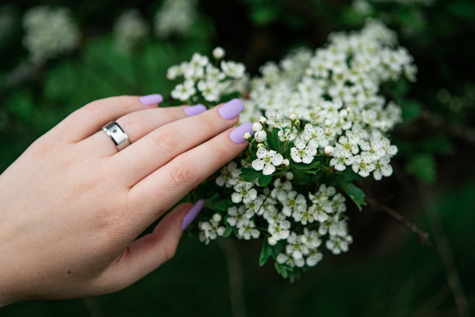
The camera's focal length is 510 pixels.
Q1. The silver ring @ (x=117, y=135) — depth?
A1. 28.3 centimeters.

